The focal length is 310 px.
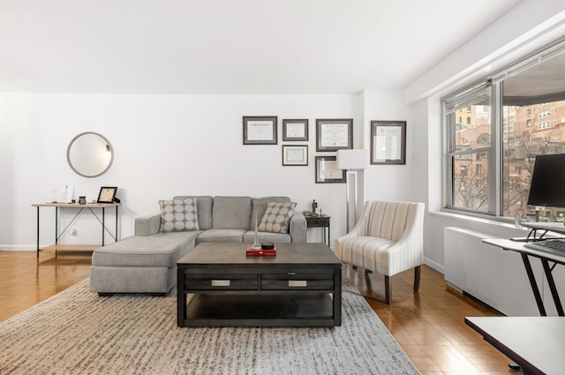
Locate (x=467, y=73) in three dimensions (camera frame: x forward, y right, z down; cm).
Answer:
(326, 192, -118)

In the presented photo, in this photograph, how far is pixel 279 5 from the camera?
2.41m

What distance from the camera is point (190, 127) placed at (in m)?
4.81

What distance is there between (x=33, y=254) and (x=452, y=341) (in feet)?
17.9

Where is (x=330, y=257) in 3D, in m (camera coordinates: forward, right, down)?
(2.53, 0.39, 0.56)

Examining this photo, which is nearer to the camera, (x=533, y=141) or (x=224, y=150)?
(x=533, y=141)

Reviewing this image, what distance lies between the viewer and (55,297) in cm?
297

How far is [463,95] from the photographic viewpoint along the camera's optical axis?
12.1ft

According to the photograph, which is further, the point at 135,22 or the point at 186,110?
the point at 186,110

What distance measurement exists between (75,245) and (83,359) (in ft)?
10.9

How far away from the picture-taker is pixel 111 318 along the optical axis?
8.31 feet

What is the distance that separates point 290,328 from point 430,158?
119 inches

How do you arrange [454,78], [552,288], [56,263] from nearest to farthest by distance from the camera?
[552,288]
[454,78]
[56,263]

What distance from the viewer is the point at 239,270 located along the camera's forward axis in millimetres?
2342

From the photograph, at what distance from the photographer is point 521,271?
94.1 inches

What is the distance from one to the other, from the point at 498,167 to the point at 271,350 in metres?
2.77

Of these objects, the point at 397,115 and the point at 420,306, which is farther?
the point at 397,115

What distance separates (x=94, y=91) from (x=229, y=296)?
3.86 meters

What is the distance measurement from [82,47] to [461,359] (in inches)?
165

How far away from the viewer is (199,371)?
1809mm

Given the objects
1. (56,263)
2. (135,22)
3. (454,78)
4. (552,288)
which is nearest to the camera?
(552,288)

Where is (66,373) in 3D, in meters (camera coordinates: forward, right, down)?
(1.78, -1.22, 1.06)

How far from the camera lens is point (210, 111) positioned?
4812 millimetres
